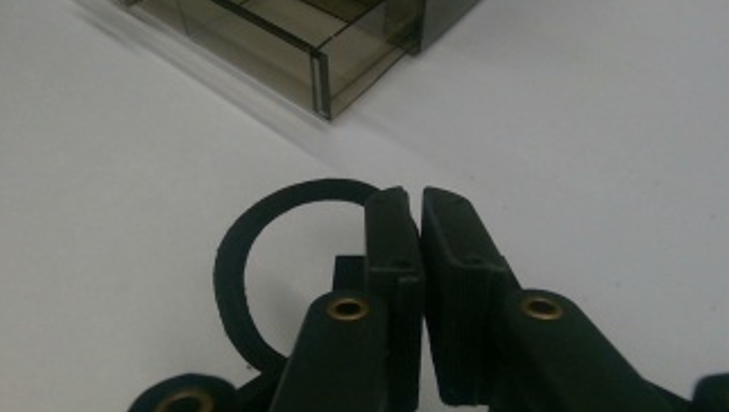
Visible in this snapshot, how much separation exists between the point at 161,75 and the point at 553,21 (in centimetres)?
17.8

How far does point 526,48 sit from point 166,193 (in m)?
0.16

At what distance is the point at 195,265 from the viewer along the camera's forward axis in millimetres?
148

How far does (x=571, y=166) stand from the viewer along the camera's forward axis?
17.8 centimetres

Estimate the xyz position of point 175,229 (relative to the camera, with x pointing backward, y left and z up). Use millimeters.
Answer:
(-155, 60, -7)

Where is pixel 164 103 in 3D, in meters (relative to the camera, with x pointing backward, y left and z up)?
(-0.187, 0.077, 0.040)

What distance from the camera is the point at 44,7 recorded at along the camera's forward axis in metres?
0.22

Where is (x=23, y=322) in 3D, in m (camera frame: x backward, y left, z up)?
(-0.135, 0.094, -0.032)

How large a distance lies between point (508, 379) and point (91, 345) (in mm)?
115

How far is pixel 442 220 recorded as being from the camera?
8.1cm

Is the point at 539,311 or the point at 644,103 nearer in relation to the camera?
the point at 539,311

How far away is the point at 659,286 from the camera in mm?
152

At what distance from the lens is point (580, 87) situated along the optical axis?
0.20 m

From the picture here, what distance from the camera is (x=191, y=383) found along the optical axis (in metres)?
0.06

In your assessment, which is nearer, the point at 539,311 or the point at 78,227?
the point at 539,311

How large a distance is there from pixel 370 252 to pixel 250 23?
0.12 meters

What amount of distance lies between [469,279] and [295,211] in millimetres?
100

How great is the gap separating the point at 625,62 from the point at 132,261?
0.697ft

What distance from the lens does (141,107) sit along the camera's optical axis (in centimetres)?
18.6

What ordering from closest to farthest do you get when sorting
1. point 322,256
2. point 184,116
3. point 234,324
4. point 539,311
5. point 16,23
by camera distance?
point 539,311, point 234,324, point 322,256, point 184,116, point 16,23

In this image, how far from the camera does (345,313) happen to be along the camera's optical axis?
68 millimetres

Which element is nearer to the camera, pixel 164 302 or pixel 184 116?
pixel 164 302

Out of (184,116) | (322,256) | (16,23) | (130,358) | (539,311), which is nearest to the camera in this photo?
(539,311)
